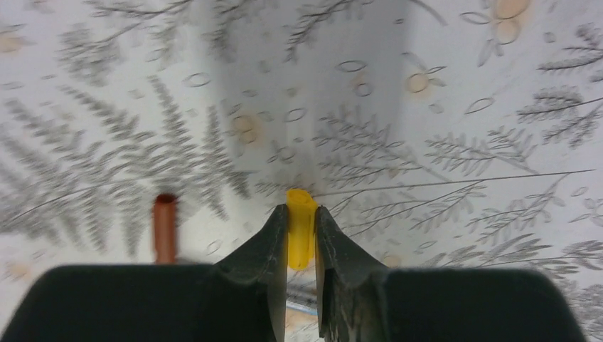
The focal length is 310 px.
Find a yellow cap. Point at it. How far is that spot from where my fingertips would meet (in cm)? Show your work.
Where the fingertips would meet: pixel (302, 210), depth ≈ 14.9 cm
Yellow cap: pixel (302, 206), depth ≈ 14.2 cm
Forward = object depth - fingertip depth = 14.2 - 14.9 = -0.7 cm
Right of the fingertips ≈ 0.0 cm
Down from the fingertips ≈ -0.3 cm
Distance = sqrt(forward^2 + right^2 + down^2) = sqrt((-0.7)^2 + 0.0^2 + (-0.3)^2) = 0.8 cm
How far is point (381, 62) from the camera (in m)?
0.13
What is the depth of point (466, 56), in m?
0.12
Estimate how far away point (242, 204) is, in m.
0.16
